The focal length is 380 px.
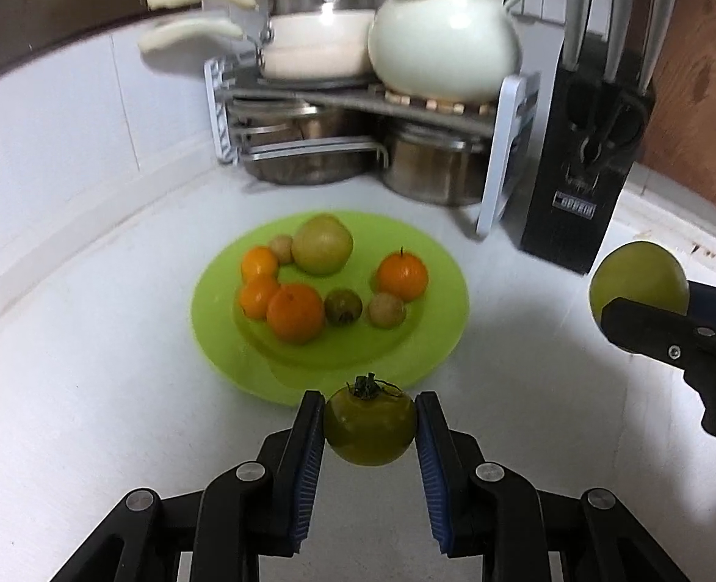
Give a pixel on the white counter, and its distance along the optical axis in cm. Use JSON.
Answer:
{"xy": [69, 412], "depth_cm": 21.6}

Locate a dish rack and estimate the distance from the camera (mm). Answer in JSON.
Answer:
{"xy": [365, 102], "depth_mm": 336}

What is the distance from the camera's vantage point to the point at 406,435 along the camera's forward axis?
0.339 feet

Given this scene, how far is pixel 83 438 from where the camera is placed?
0.663 ft

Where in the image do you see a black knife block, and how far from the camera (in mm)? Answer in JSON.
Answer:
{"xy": [588, 196], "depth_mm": 292}

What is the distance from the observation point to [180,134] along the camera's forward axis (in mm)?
457

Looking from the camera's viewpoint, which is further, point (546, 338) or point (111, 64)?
point (111, 64)

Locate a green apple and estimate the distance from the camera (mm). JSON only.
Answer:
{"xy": [323, 243], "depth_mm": 298}

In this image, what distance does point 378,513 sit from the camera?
18.0 cm

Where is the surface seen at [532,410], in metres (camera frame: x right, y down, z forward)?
(0.118, 0.080, 0.226)

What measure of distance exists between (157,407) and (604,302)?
272 mm

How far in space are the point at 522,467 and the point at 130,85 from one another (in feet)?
1.820

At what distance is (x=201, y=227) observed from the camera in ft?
1.298

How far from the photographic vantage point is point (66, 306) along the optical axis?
301 mm

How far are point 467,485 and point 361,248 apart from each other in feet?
0.941

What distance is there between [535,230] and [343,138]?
0.231 meters

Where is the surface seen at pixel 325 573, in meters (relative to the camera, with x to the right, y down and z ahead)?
(-0.018, 0.146, 0.154)

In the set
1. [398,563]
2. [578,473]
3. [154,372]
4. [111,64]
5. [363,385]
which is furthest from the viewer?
[111,64]

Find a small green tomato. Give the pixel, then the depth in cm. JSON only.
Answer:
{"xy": [370, 424], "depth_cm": 10.1}

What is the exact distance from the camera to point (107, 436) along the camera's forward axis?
0.205 metres

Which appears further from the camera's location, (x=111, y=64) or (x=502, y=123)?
(x=111, y=64)

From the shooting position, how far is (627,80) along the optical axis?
20.0 centimetres

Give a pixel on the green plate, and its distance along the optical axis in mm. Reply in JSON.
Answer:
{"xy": [435, 314], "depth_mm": 275}
